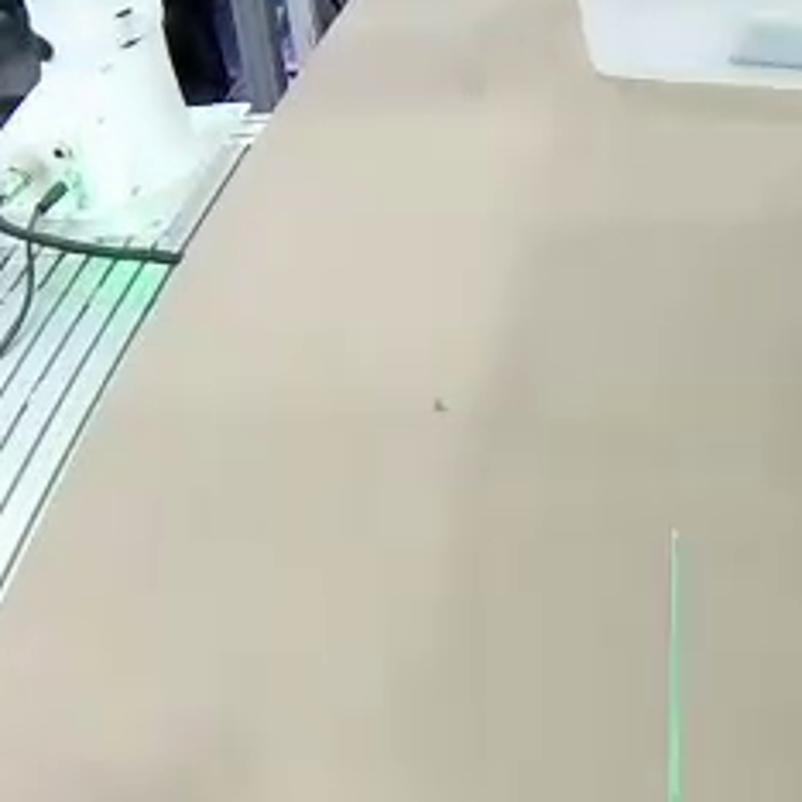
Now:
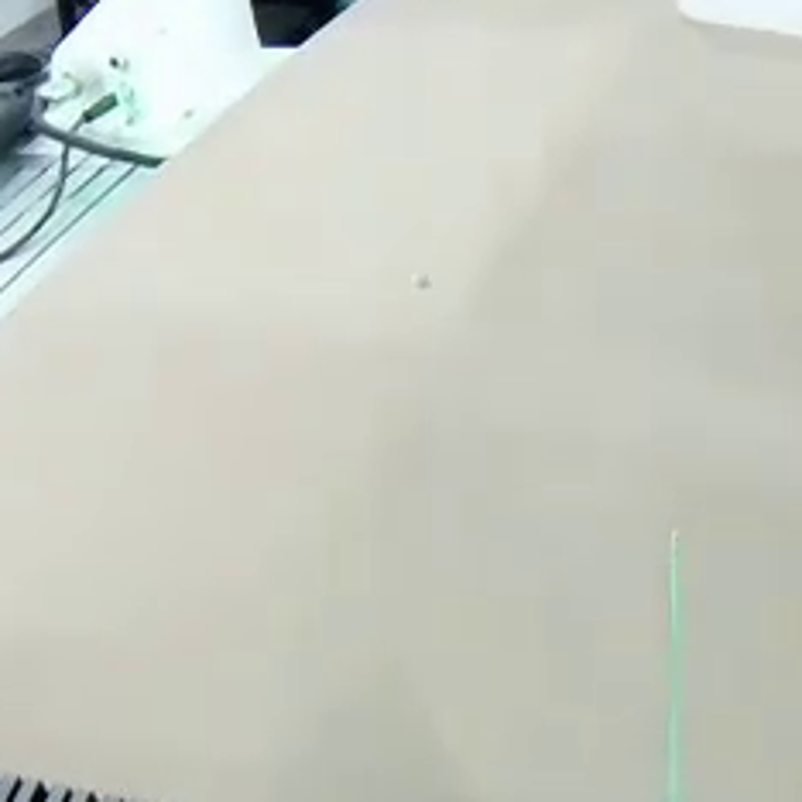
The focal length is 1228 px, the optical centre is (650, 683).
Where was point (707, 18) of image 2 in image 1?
[620, 73]
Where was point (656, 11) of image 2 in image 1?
[571, 66]
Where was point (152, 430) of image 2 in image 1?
[243, 573]
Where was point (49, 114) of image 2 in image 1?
[4, 210]
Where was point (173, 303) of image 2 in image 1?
[220, 443]
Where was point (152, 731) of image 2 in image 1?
out of view
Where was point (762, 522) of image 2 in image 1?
[755, 599]
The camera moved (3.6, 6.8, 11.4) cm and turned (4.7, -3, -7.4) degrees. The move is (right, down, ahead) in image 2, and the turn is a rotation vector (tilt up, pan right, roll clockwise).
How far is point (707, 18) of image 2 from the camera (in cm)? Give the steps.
Same point in image 1: (620, 73)
Lens distortion: too large to triangulate
Depth ≈ 71.4 cm
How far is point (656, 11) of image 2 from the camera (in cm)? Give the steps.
Same point in image 1: (571, 66)
Lens distortion: too large to triangulate
Depth ≈ 74.3 cm
